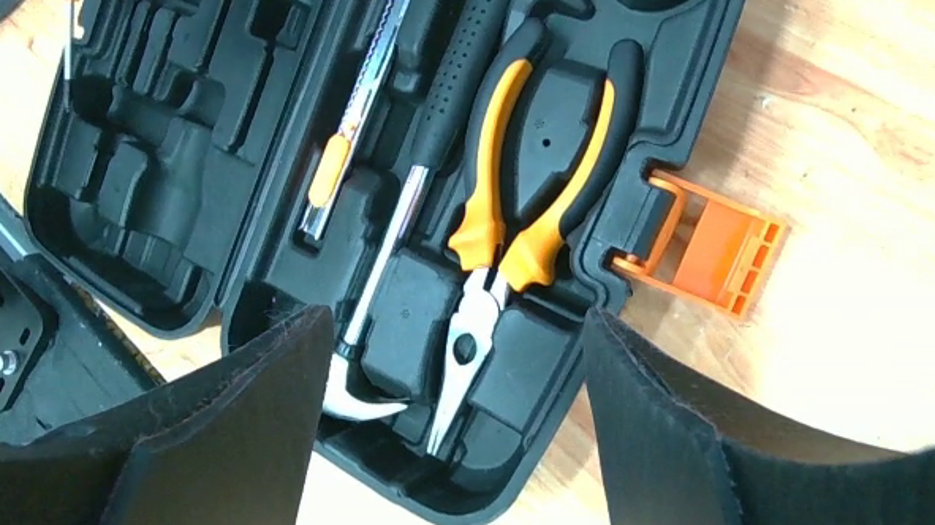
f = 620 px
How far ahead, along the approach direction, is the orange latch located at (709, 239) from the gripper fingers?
0.053 m.
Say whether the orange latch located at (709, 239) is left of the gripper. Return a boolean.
False
